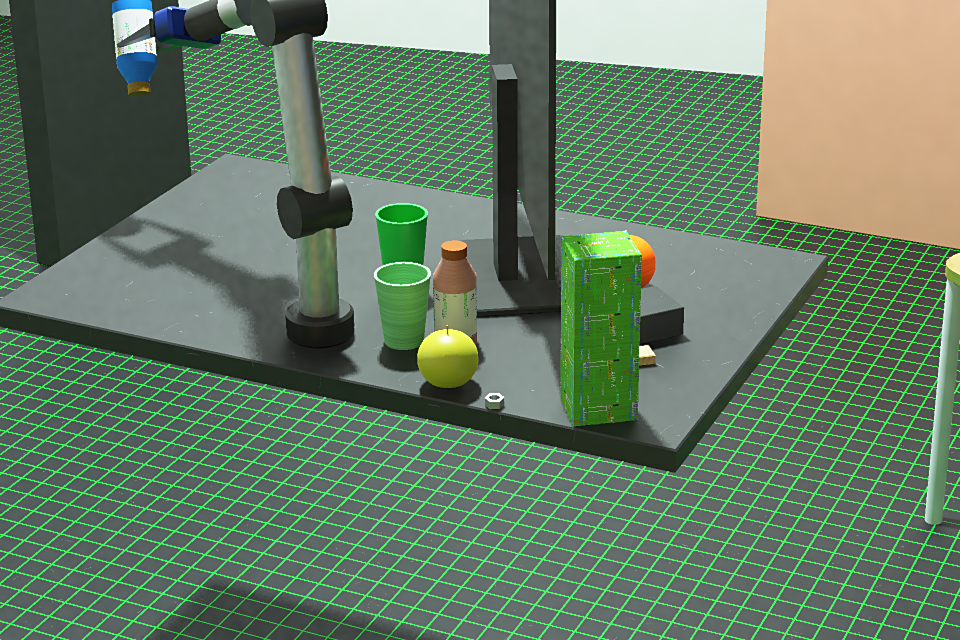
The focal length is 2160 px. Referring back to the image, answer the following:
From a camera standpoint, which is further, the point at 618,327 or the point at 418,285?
the point at 418,285

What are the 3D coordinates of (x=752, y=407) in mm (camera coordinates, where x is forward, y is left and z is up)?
(3859, -487, -156)

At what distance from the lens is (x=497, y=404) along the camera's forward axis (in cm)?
245.5

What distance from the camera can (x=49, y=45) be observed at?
4.250 m

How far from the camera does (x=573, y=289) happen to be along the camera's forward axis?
2.351 meters

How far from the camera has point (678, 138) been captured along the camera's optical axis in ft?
16.613

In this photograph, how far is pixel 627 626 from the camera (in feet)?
10.624

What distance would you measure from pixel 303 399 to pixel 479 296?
49.26 inches

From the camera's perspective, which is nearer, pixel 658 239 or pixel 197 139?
pixel 658 239

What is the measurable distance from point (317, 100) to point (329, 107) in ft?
9.127

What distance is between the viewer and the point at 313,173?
8.290 feet

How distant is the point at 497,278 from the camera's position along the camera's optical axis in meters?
2.755

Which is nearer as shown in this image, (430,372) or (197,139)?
(430,372)

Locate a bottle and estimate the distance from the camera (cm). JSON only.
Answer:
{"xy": [137, 53], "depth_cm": 288.3}

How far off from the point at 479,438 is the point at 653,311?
47.47 inches

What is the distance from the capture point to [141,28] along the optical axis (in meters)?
2.834

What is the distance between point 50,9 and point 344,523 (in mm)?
1336

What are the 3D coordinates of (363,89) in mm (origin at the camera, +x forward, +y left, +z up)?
(5391, 291, 575)

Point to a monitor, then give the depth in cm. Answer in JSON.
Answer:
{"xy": [521, 164], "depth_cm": 265.3}
